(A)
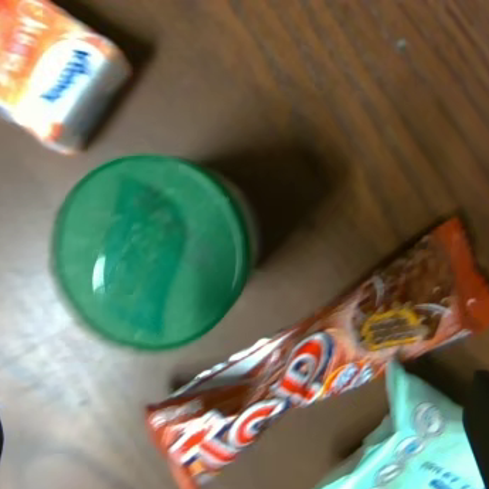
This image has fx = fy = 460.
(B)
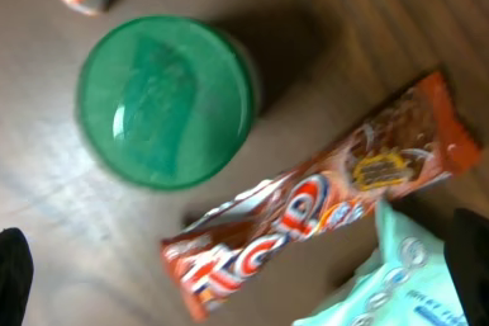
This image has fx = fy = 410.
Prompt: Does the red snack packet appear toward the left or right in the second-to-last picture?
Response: Right.

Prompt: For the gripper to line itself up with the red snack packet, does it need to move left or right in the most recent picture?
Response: Right.

